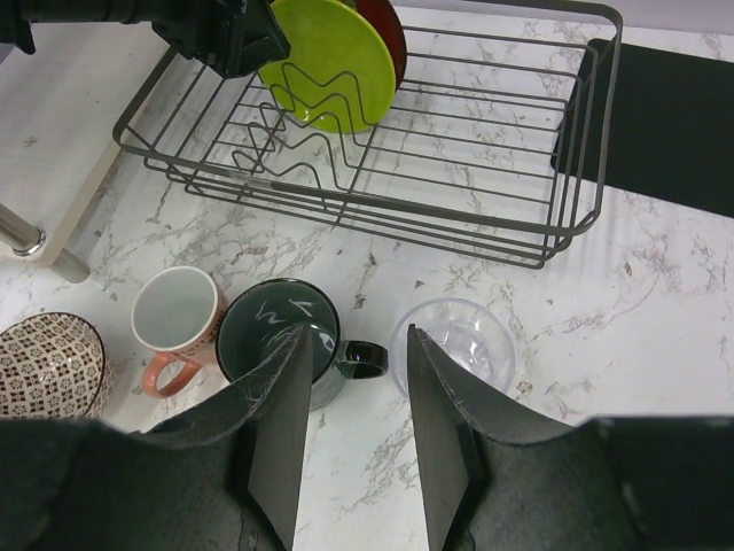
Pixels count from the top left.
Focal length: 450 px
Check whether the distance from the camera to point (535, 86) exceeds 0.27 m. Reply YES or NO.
YES.
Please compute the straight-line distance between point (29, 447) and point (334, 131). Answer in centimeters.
Around 50.7 cm.
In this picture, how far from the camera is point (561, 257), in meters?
Around 0.419 m.
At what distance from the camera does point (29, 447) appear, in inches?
Around 1.3 in.
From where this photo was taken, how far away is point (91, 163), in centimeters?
Around 44.0 cm.
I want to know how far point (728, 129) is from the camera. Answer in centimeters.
Around 46.4 cm.
